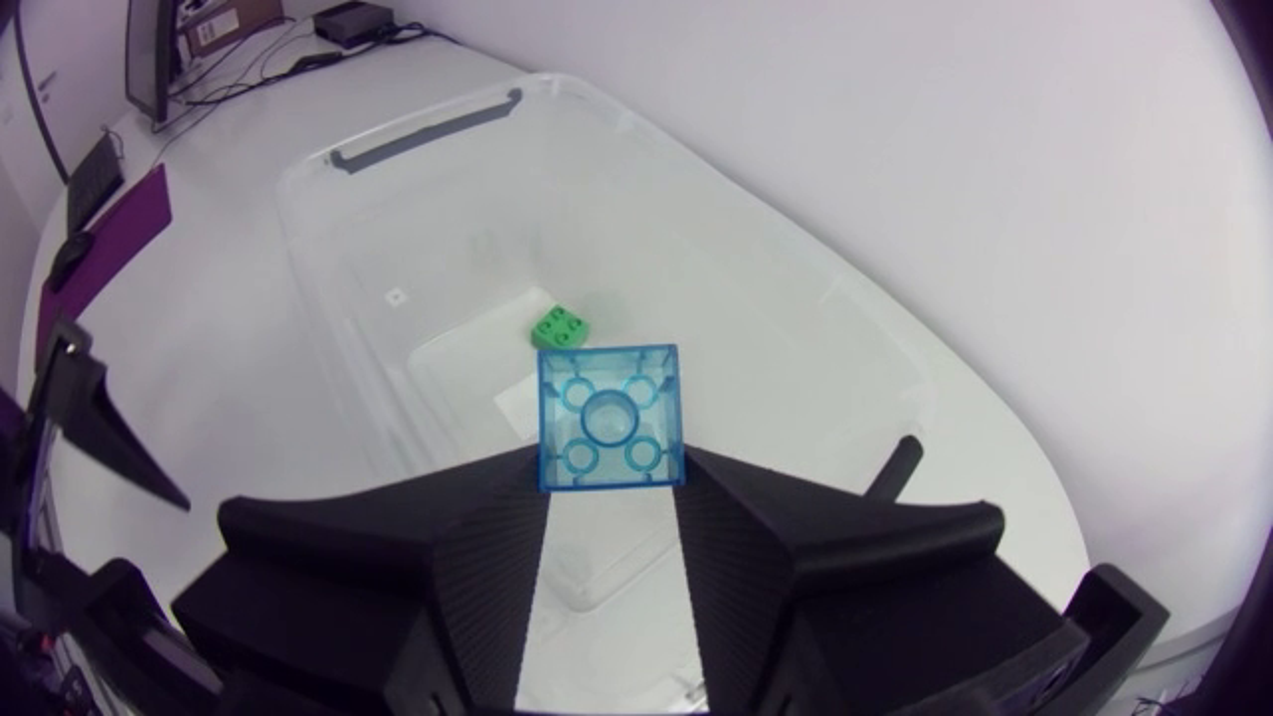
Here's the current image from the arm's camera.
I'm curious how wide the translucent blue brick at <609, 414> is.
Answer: roughly 32mm
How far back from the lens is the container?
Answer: roughly 219mm
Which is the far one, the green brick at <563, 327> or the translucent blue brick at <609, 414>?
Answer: the green brick
